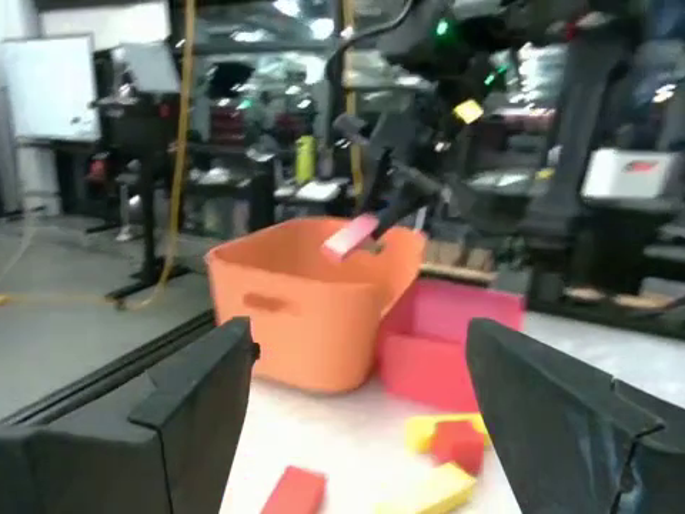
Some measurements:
What distance is the bin at (301, 299) from the camera at (metres)? Tell me briefly.
Answer: Roughly 0.41 meters from the viewpoint.
Can you see whether the pink bar at (353, 237) or the spot at pixel (226, 86) is farther from the camera? Answer in a sentence.
Answer: The spot at pixel (226, 86) is deeper.
Tell me the distance between the camera and the spot at pixel (424, 136). In metres, please. Tell me briefly.
Answer: 0.44 meters from the camera.
Camera distance of the spot at pixel (187, 310) (metres)? Tell me briefly.
Answer: Looks like 2.72 meters.
Could you estimate how far the spot at pixel (123, 234) is from the camera (metres)? Tell me briefly.
Answer: 4.15 meters or so.
